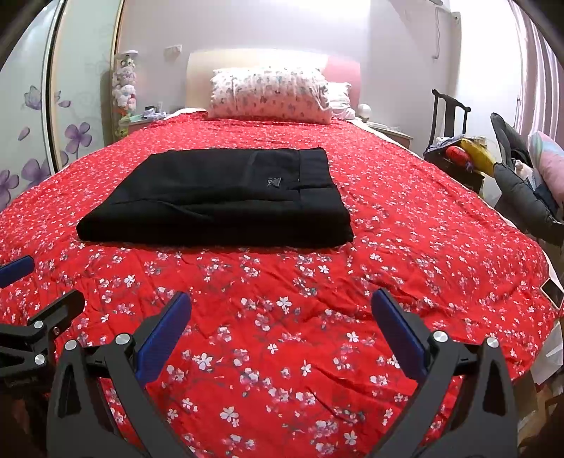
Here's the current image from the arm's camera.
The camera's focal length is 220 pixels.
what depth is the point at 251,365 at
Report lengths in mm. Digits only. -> 113
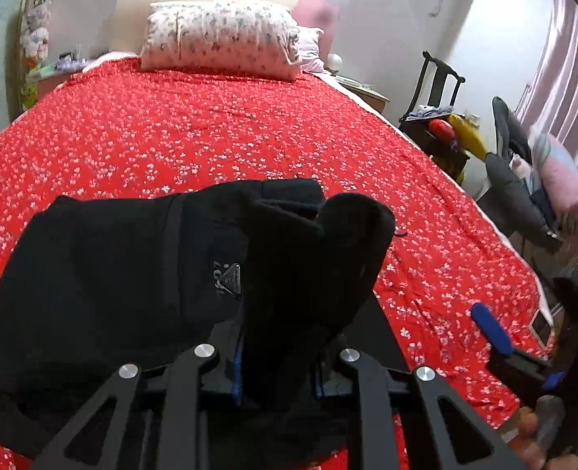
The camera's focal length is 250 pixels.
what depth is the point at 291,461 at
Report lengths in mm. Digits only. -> 122
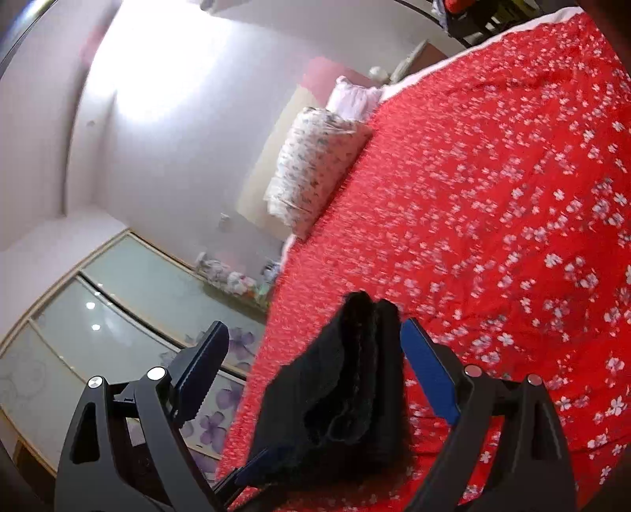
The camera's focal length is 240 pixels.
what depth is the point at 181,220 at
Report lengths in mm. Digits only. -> 2193
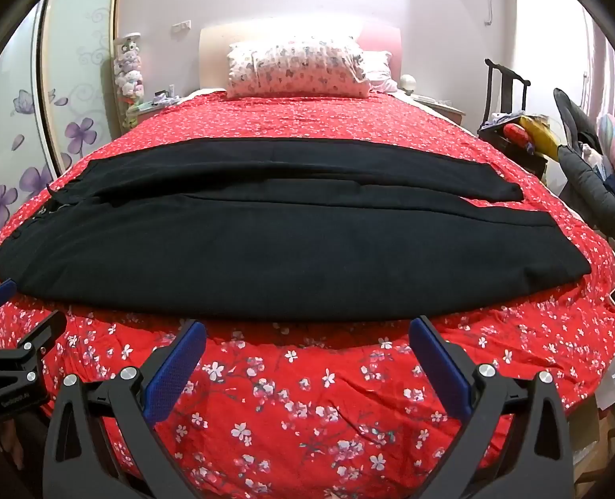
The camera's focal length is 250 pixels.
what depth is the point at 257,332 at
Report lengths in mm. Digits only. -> 141
